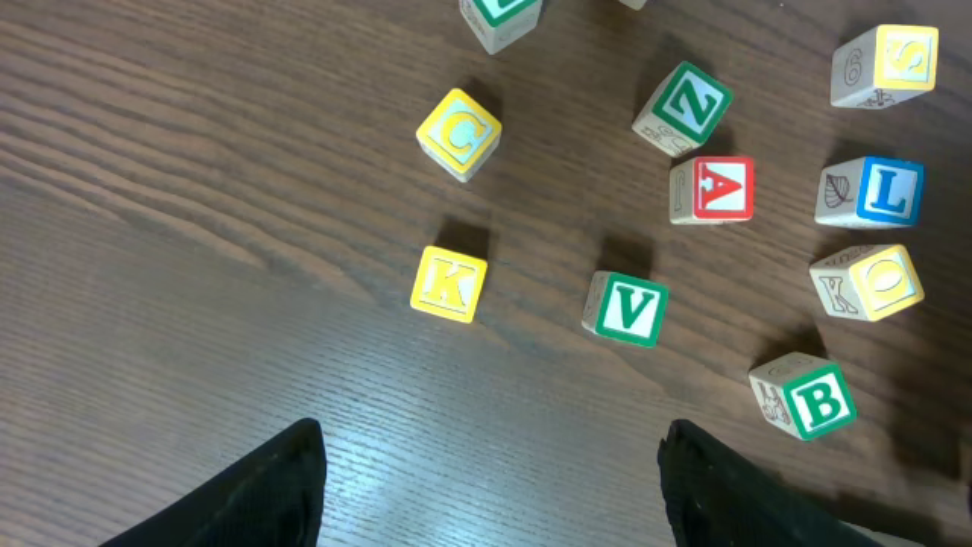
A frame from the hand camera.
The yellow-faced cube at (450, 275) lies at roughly 22.7 centimetres from the camera.
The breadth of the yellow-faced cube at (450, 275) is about 3.0 centimetres.
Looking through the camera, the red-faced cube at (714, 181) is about 23.0 centimetres away.
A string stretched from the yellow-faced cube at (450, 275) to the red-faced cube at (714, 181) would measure 13.1 centimetres.
